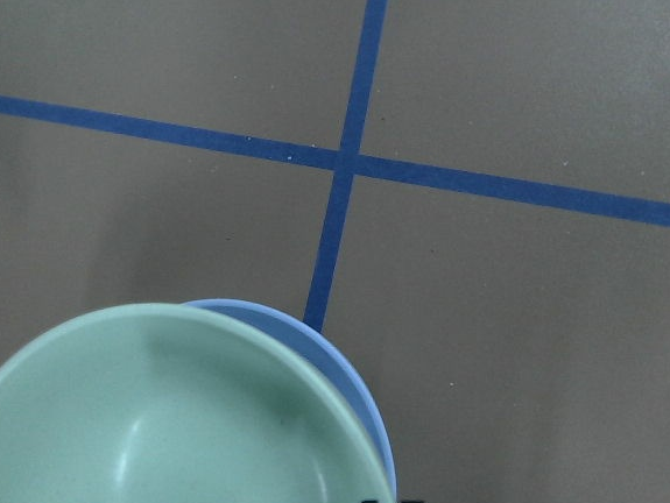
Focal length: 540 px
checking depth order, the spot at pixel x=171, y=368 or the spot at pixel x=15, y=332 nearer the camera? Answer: The spot at pixel x=171, y=368
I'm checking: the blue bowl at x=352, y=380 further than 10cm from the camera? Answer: Yes
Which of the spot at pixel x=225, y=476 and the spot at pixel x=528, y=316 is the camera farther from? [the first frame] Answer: The spot at pixel x=528, y=316
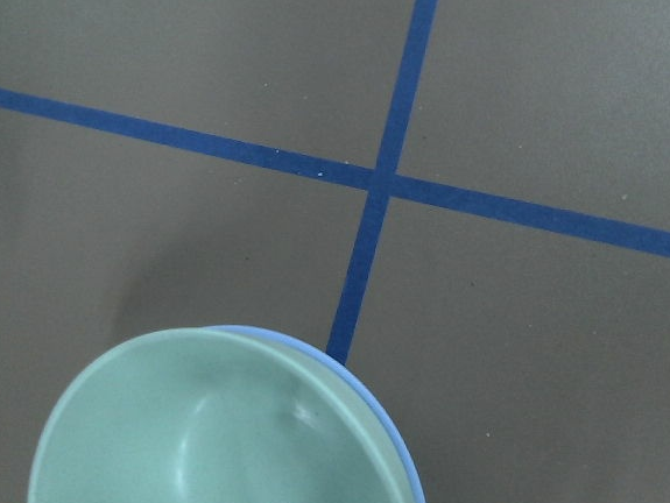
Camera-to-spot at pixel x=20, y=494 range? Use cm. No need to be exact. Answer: 26cm
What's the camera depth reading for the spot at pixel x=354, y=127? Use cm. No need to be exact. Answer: 24cm
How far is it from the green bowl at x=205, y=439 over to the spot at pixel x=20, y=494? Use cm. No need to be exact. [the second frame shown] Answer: 11cm
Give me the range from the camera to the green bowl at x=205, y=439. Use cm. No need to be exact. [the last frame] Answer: 23cm
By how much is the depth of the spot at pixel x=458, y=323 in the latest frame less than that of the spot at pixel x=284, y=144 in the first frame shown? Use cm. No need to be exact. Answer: 4cm
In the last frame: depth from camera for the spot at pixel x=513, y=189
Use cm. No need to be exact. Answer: 23cm
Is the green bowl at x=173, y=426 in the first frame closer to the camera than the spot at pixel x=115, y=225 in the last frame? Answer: Yes
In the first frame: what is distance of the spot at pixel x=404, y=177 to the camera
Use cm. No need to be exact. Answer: 25cm
